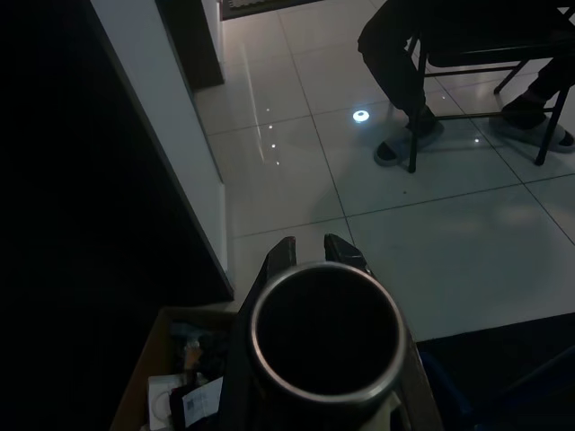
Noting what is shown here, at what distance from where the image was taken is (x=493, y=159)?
965mm

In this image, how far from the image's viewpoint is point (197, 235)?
0.585m

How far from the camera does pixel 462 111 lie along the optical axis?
42.27 inches

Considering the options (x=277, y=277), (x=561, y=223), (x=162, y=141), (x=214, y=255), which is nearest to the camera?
(x=277, y=277)

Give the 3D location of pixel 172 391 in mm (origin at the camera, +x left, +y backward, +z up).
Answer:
(173, -542, -266)

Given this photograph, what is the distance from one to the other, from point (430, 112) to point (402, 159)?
0.146 metres

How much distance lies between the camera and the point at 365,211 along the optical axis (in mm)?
911

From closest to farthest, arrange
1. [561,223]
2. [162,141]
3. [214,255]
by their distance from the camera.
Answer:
[162,141], [214,255], [561,223]

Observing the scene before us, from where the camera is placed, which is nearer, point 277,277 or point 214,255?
point 277,277

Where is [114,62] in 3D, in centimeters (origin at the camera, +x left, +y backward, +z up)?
(16.9, -35.2, 15.1)

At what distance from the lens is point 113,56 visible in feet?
1.155

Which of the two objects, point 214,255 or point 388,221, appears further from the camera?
point 388,221

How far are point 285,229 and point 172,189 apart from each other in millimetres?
439

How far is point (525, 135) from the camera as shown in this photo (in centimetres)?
97.1

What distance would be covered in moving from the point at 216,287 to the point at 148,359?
198 mm

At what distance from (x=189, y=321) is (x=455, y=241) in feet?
2.031

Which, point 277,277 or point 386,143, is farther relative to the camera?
point 386,143

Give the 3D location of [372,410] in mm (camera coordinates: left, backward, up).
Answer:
(-13, -55, -30)

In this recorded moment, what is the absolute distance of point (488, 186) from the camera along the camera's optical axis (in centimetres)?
91.9

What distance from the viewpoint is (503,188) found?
911 millimetres

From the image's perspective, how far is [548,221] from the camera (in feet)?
2.789

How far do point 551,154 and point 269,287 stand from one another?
115.9 cm

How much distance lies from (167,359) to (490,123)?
1.033 metres
